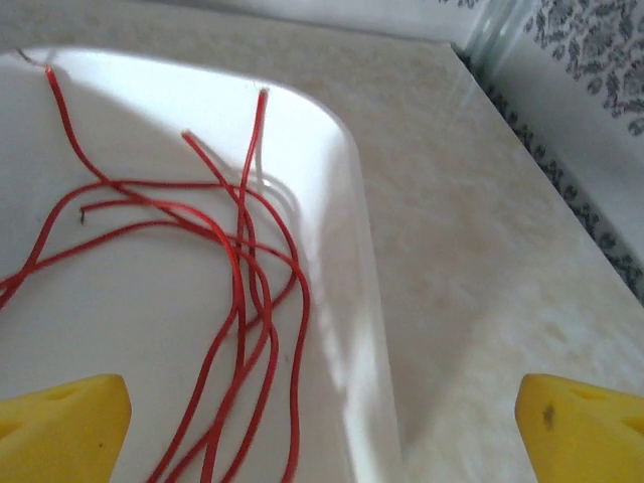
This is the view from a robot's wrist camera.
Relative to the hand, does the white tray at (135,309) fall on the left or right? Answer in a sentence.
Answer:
Relative to the end effector, the white tray at (135,309) falls on the left.
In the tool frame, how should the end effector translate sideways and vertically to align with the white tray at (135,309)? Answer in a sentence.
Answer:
The in-plane displacement from the gripper axis to the white tray at (135,309) amounts to 83 mm to the left and 29 mm down.
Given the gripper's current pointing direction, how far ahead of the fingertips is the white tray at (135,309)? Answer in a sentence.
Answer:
The axial distance from the jaws to the white tray at (135,309) is 77 mm.
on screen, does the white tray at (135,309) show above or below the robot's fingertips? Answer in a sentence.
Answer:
In the image, the white tray at (135,309) is above the robot's fingertips.
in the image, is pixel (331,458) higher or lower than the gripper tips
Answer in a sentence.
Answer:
In the image, pixel (331,458) appears lower than the gripper tips.
